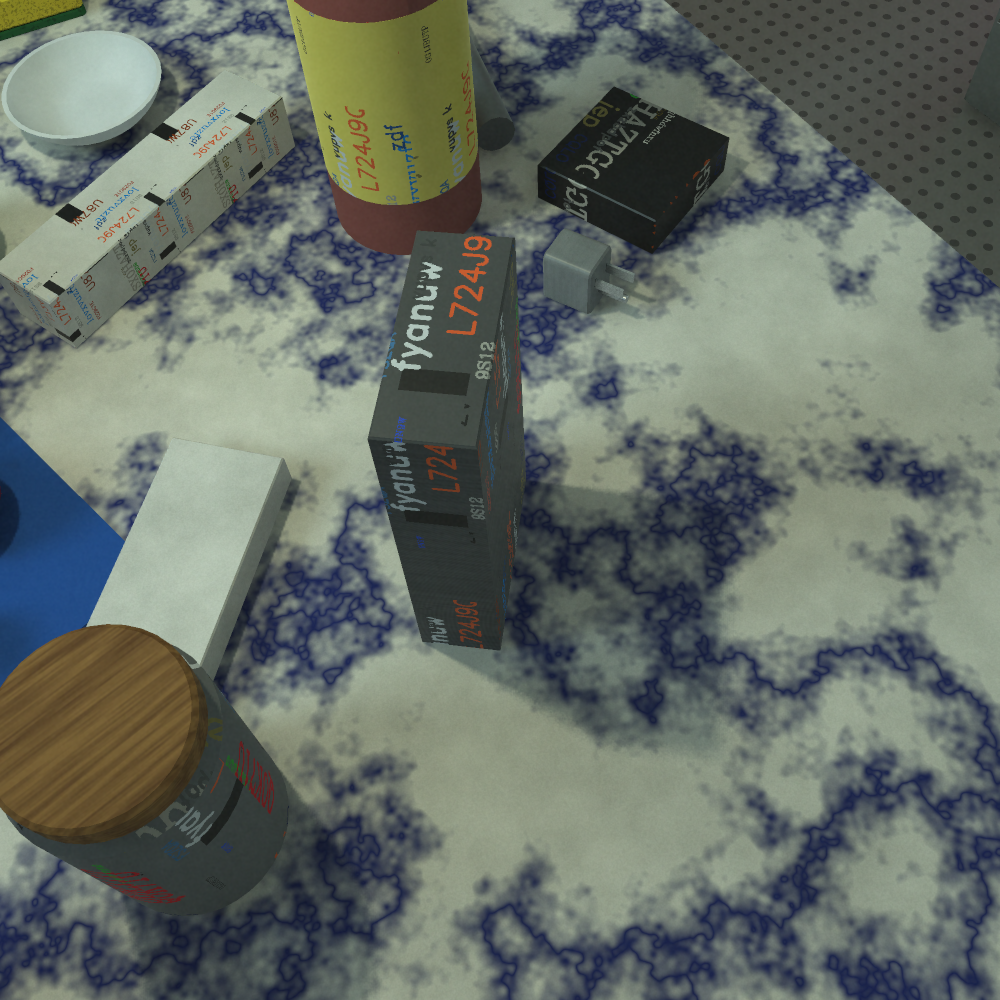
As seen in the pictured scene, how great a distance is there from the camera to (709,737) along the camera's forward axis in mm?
491

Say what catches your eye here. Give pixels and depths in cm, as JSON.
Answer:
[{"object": "plug", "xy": [581, 272], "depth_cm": 58.6}]

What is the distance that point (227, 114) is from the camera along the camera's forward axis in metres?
0.65

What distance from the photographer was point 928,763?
481 mm

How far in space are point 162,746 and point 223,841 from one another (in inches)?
2.63

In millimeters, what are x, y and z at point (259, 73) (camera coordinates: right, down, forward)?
(-159, -282, 727)

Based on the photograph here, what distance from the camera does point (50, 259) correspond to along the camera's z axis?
60.0 cm

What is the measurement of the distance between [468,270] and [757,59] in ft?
5.80

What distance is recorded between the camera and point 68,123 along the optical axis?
0.70 meters

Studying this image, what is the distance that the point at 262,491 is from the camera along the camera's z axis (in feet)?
1.78

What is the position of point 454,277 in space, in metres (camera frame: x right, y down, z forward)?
(-0.017, -0.081, 0.401)

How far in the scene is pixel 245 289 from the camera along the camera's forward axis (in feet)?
2.08

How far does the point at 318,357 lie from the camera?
1.993ft

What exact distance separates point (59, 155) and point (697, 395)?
1.417 feet

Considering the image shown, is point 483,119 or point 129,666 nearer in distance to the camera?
point 129,666

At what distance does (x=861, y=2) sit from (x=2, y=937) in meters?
2.10

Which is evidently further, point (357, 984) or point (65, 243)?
point (65, 243)

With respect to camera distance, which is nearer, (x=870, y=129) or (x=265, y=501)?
(x=265, y=501)
